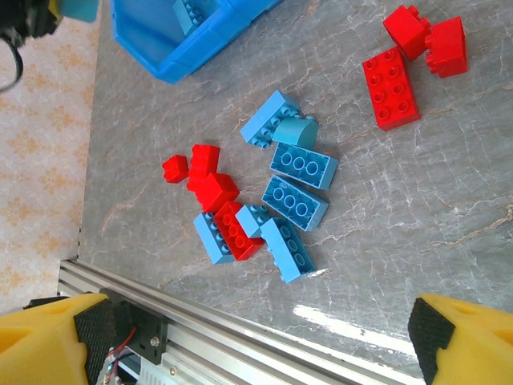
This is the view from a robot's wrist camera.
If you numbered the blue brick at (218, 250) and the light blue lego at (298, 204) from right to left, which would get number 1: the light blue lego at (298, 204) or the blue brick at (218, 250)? the light blue lego
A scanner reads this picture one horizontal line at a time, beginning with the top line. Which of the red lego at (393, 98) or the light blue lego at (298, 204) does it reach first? the red lego
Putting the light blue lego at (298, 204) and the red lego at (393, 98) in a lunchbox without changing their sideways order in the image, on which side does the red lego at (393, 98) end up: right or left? right
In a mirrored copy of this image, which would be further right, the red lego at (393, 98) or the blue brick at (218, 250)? the blue brick
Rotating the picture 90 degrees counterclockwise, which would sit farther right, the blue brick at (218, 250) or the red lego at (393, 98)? the blue brick
